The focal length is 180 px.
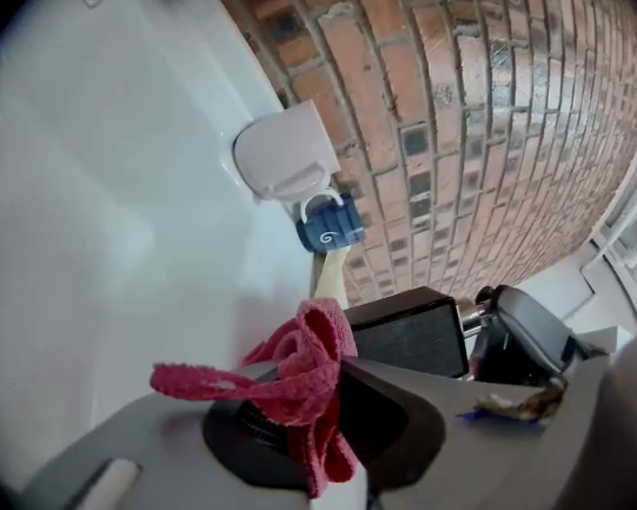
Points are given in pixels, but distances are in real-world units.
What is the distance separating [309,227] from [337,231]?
0.133ft

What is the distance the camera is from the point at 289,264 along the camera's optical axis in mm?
216

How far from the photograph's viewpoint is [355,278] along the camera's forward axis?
20.45 inches

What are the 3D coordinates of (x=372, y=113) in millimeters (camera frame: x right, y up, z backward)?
(73, 203, -210)

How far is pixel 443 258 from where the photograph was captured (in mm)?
474

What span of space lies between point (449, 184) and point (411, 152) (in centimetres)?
11.7

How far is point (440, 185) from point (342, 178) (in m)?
0.202

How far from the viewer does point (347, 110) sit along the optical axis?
0.681 feet

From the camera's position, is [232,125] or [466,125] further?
[466,125]

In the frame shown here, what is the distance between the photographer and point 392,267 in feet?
1.618

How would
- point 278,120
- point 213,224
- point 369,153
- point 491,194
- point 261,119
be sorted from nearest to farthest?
point 213,224 < point 278,120 < point 261,119 < point 369,153 < point 491,194

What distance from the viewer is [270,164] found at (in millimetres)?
158

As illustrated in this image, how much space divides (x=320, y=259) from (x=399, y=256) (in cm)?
27.0

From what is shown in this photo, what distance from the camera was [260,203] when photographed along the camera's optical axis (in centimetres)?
19.1

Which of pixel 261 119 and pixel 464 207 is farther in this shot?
pixel 464 207

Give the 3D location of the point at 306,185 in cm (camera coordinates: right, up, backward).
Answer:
(-1.2, 6.8, -16.9)

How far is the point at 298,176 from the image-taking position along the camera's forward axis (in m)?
0.165

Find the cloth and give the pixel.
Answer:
(304, 369)
